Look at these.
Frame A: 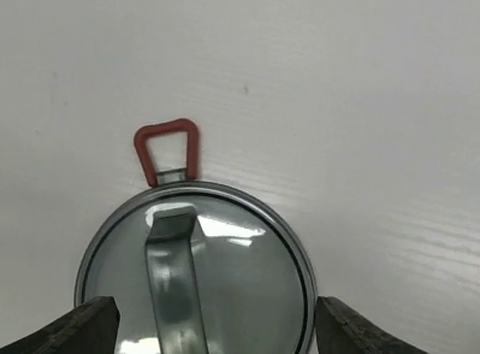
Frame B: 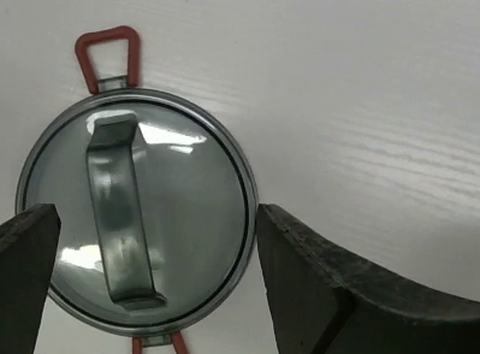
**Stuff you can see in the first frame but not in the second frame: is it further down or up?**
Up.

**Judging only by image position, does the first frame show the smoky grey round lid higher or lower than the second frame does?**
Lower.

